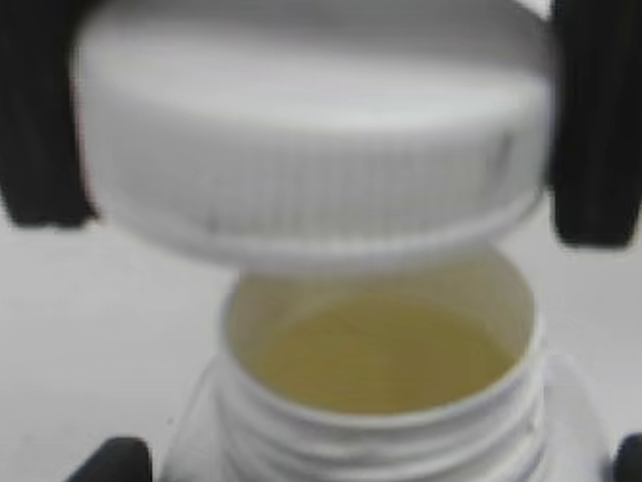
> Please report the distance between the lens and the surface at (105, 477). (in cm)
~10.7cm
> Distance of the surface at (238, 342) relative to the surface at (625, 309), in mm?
~202mm
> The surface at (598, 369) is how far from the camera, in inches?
~10.0in
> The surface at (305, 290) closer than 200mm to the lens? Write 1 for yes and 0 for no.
1
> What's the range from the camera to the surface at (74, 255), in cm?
~31.2cm
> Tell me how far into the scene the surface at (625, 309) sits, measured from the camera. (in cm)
~27.2cm
